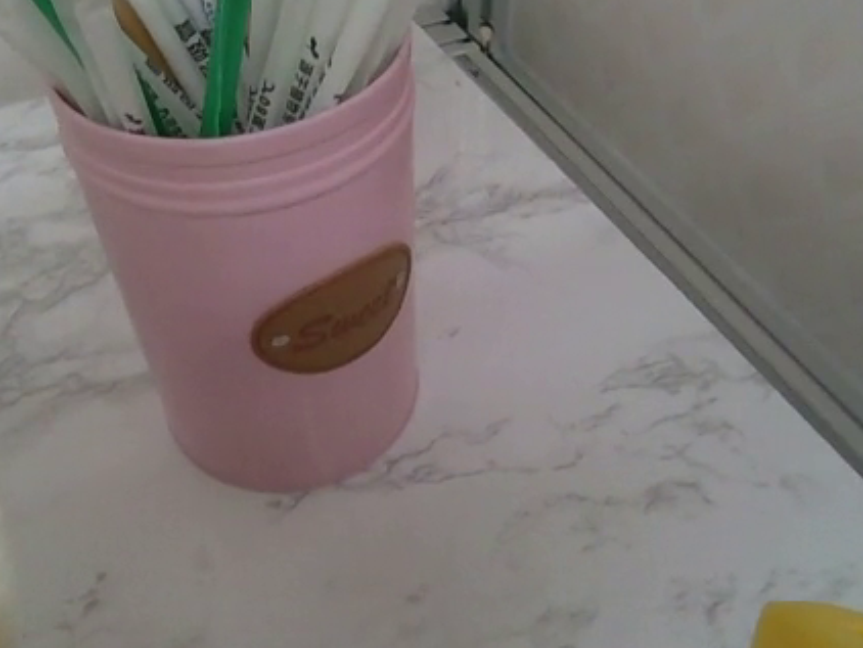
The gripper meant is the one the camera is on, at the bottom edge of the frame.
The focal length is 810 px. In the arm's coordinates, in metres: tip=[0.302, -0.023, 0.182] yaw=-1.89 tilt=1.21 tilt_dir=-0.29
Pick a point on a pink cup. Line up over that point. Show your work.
Pink cup: at (256, 250)
Spot straight below the gripper: below the picture
Error right in the picture ≈ -0.030 m
Error up in the picture ≈ 0.126 m
Picture right, in the arm's axes = (cos(yaw), sin(yaw)) = (cos(-1.89), sin(-1.89)) = (-0.314, -0.949)
Picture up, in the arm's axes = (-sin(yaw), cos(yaw)) = (0.949, -0.314)
Move = error right · picture right + error up · picture up = -0.030 · (-0.314, -0.949) + 0.126 · (0.949, -0.314) = (0.129, -0.011) m
Target = tip + move = (0.302, -0.023) + (0.129, -0.011) = (0.431, -0.034) m
Distance to move = √(0.129² + (-0.011)²) = 0.129 m
Lined up before moving (within 0.02 m)? 0.129 ≥ 0.02, so no
